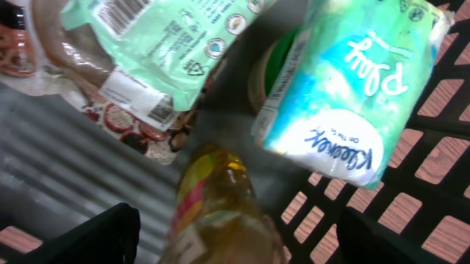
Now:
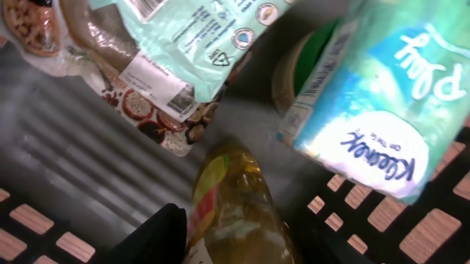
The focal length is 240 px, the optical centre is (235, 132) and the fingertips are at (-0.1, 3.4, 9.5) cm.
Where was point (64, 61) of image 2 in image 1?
[42, 81]
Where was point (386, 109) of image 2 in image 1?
[342, 107]
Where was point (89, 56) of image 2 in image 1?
[67, 74]
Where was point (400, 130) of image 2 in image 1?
[356, 125]
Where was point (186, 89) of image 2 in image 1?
[164, 99]
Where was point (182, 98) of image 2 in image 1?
[162, 108]
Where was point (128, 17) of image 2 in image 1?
[102, 36]
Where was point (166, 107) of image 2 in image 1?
[147, 118]
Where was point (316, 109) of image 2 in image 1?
[281, 111]
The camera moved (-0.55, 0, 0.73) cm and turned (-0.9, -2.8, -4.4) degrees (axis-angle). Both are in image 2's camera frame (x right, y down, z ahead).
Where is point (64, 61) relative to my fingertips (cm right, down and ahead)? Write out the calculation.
Same point in image 1: (42, 81)
Lens distortion: small
Without the rotation = (42, 81) rotated by (0.9, 2.8, 4.4) degrees = (64, 65)
Shift in y = 65 − 61 = 4 px, too small to triangulate
Depth ≈ 13.2 cm
Right of the camera = (x − centre x) × depth / focal length = (64 − 235) × 13.2 / 240 = -9.4 cm
Down from the camera = (y − centre y) × depth / focal length = (61 − 132) × 13.2 / 240 = -3.9 cm
From the fingertips = (right, down, depth) − fingertips = (-9.4, -3.9, 13.2) − (-0.1, 3.4, 9.5) = (-9.3, -7.3, 3.7) cm
Would the fingertips close on that exact spot? no
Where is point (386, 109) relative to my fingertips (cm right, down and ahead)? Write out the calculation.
Same point in image 1: (342, 107)
Lens distortion: small
Without the rotation = (342, 107) rotated by (0.9, 2.8, 4.4) degrees = (358, 112)
Shift in x = 358 − 386 = -28 px
Pixels from centre = 358 − 235 = 123 px
Depth = (focal length × move right − pixels from centre × move ahead) / shift = (240 × (-0.55) − 123 × 0.73) / (-28) = (-132 − 89.79) / (-28) = -221.79 / (-28) = 7.9 cm
Right of the camera = (x − centre x) × depth / focal length = (386 − 235) × 7.9 / 240 = 5.0 cm
Down from the camera = (y − centre y) × depth / focal length = (109 − 132) × 7.9 / 240 = -0.8 cm
From the fingertips = (right, down, depth) − fingertips = (5.0, -0.8, 7.9) − (-0.1, 3.4, 9.5) = (5.1, -4.2, -1.6) cm
Would the fingertips close on that exact spot? no
